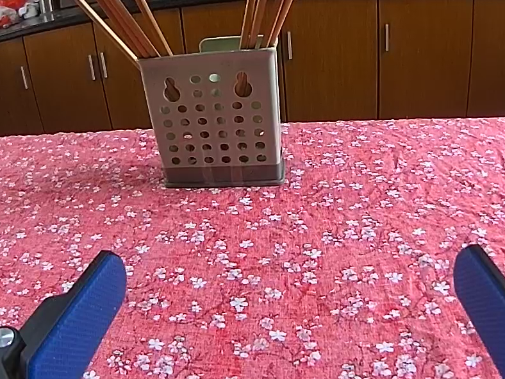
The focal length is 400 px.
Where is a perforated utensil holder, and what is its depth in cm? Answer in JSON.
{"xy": [215, 113], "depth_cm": 37.5}
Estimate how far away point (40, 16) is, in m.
1.683
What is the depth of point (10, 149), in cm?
52.4
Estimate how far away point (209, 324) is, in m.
0.244
